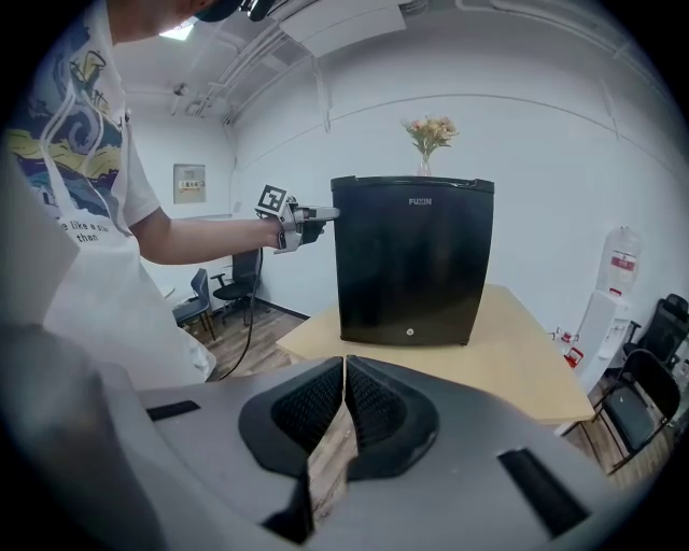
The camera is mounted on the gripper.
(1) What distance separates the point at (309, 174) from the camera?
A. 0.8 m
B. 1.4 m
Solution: B
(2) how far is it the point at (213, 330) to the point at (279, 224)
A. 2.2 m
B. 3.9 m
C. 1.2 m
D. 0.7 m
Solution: A
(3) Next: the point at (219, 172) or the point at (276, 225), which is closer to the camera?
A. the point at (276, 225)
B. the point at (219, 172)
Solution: A
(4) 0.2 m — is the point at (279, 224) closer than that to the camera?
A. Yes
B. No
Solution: B
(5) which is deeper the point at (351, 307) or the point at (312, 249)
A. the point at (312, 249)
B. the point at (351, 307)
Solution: A
